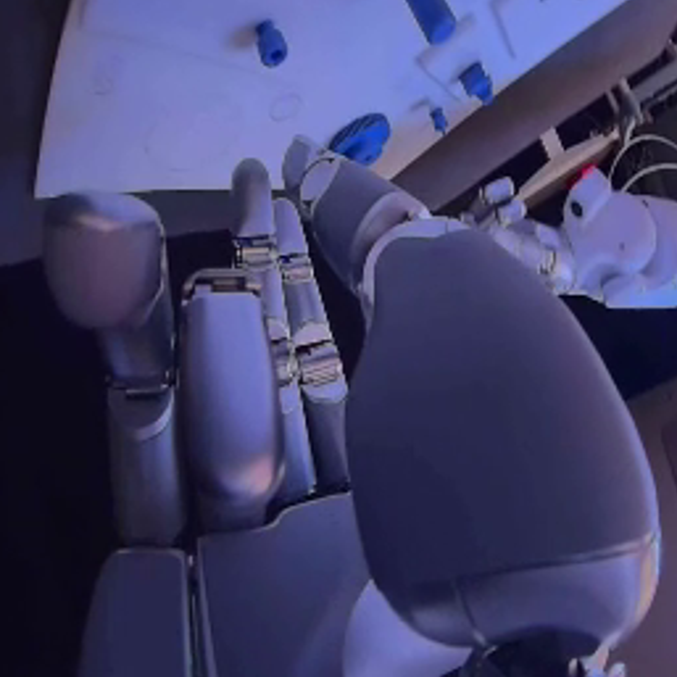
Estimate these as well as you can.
Depth-wise, of the surface at column 214, row 143 and the surface at column 641, row 98, the nearer is the surface at column 214, row 143.
The range from the camera to the surface at column 82, row 75 is 0.12 m.
The surface at column 472, row 119 is farther from the camera than the surface at column 217, row 61 by 0.23 m.
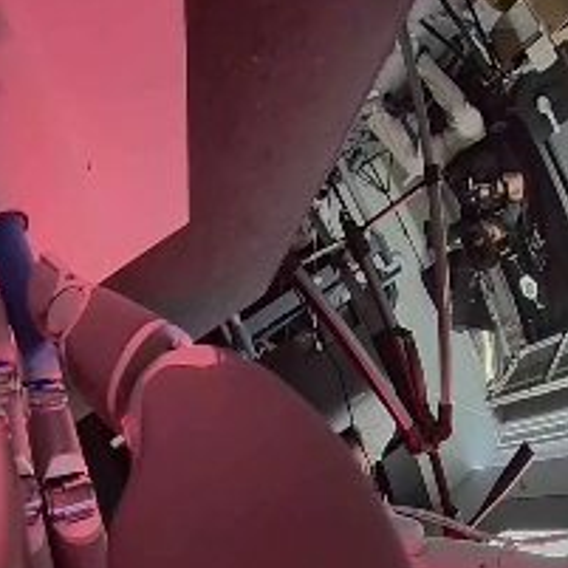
Depth-wise, of the surface at column 139, row 235 and the surface at column 24, row 12, the nearer is the surface at column 24, row 12.
The range from the camera to the surface at column 230, row 292 is 0.48 m.
The surface at column 219, row 89 is farther from the camera than the surface at column 18, row 278 by 0.06 m.
